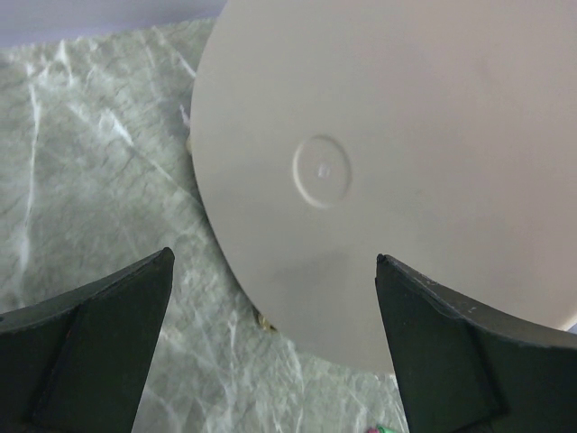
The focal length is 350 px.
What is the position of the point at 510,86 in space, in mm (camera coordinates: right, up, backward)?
(74, 44, -116)

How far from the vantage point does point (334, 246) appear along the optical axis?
0.605 feet

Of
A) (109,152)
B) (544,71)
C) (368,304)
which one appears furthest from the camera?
(109,152)

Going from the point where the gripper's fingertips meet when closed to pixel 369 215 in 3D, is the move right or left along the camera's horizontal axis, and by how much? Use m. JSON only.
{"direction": "right", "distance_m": 0.044}

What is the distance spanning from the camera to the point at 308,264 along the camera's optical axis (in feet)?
0.659

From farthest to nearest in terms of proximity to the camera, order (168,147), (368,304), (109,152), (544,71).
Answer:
(168,147) → (109,152) → (368,304) → (544,71)

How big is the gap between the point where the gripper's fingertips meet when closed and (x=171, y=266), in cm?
4.4

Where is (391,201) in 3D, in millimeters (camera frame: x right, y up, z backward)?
(46, 8, -156)

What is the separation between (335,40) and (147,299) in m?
0.132

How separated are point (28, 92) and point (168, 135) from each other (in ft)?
0.308

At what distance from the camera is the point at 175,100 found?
302mm

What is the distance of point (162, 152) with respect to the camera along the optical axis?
278 mm

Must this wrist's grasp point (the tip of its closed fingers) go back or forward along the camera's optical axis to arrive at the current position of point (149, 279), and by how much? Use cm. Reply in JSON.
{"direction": "back", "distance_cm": 2.6}

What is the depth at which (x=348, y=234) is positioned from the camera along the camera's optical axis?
17.7 centimetres

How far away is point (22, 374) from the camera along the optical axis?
2.57 inches

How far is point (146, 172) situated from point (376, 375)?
28.7 cm

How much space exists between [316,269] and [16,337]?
0.489ft

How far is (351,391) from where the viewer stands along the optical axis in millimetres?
324

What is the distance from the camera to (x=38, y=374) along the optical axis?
0.069 metres

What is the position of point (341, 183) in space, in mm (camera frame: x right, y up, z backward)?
(26, 17, -172)

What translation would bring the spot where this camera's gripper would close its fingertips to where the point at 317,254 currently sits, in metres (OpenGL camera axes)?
(0.023, -0.002, -0.045)

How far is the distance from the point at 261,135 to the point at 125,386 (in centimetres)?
14.2

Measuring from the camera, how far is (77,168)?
23.3 centimetres

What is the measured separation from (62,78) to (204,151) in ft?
0.367

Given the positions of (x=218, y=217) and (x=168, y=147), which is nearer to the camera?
(x=218, y=217)

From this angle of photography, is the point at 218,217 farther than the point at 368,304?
Yes

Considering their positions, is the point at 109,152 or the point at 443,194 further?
the point at 109,152
